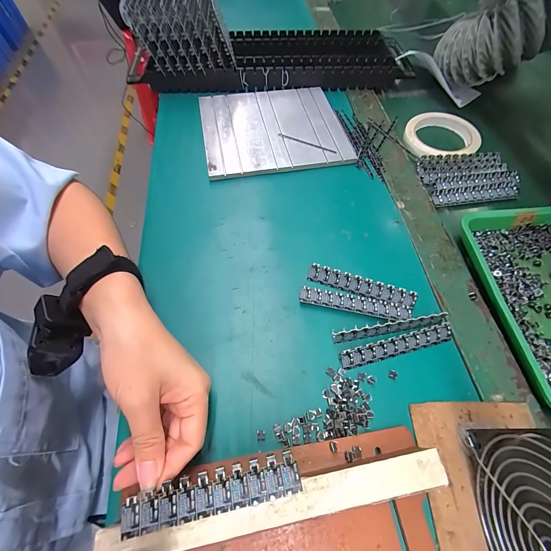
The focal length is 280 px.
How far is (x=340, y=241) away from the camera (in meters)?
0.32

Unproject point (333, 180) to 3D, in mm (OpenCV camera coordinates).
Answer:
(76, -124, 366)

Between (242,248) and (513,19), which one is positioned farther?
(513,19)

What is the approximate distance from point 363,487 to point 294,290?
16.6cm

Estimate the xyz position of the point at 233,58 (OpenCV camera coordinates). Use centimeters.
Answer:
(-6.6, -33.8, 43.8)

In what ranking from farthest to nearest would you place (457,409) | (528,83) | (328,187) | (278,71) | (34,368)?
(528,83), (278,71), (328,187), (457,409), (34,368)

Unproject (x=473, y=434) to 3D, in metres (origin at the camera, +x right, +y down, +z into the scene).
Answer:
(0.153, 0.123, 0.217)

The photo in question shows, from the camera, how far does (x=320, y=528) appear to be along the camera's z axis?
195 mm

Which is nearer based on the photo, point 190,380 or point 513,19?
point 190,380

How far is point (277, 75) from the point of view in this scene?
0.45 metres

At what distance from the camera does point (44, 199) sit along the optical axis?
0.820 ft

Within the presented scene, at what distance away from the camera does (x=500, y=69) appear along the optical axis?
405 mm

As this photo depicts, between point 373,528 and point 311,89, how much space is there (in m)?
0.56

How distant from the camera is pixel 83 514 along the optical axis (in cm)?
24.8

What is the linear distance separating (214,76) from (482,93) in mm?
461

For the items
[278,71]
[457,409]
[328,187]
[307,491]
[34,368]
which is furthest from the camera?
[278,71]

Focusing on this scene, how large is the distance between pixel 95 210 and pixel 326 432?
28.5 cm

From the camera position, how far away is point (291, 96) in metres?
0.46

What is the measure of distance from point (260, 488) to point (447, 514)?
0.462 ft

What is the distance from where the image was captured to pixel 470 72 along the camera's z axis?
1.370 ft

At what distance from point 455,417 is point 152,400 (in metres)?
0.24

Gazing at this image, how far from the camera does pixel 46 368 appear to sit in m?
0.21

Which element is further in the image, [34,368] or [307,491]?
[34,368]
